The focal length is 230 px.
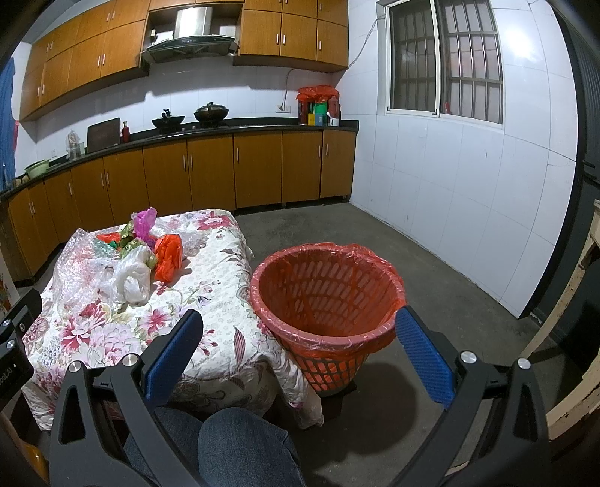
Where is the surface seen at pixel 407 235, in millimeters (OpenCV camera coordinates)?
(859, -67, 1707)

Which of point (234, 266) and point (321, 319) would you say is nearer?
point (234, 266)

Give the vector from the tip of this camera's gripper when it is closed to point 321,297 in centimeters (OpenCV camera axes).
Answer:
(5.2, 9.8, 43.1)

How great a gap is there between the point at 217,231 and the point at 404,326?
561mm

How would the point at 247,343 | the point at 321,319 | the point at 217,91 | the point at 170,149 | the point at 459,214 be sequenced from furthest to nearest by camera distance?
1. the point at 217,91
2. the point at 170,149
3. the point at 459,214
4. the point at 321,319
5. the point at 247,343

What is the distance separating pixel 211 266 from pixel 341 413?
0.596 metres

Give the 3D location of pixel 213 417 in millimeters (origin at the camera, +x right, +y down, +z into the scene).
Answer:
(-120, 241, 235)

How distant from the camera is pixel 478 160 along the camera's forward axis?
1001 millimetres

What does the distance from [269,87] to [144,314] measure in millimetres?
2451

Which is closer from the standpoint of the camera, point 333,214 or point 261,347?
point 261,347

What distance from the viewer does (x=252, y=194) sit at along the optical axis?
1.952 meters

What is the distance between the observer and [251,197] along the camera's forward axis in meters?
1.961

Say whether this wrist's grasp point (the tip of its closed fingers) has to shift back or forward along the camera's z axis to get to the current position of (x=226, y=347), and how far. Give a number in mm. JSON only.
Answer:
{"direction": "forward", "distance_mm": 149}

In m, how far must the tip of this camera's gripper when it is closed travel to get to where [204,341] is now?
0.226

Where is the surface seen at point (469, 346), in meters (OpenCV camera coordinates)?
(0.771, 0.470, 0.763)

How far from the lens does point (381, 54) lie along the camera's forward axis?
1443 millimetres

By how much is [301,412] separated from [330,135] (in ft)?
6.865

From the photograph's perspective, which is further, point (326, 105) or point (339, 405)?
point (326, 105)

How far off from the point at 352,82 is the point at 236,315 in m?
2.407

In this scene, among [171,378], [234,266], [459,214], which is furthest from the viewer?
[459,214]

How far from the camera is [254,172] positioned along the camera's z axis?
186.4cm

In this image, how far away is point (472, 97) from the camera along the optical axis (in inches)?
40.36

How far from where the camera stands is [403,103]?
1.631 m

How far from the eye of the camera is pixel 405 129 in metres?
1.489

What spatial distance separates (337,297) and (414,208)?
4.428ft

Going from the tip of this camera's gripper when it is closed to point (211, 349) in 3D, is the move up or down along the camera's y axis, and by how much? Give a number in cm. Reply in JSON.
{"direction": "down", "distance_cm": 10.6}

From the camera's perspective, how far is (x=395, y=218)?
1.809m
